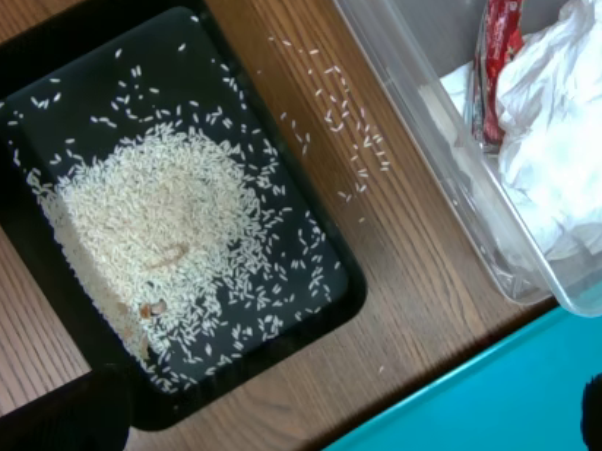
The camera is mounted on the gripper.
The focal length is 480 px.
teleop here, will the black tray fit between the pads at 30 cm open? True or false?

True

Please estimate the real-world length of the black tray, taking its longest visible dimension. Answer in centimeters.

~28.7 cm

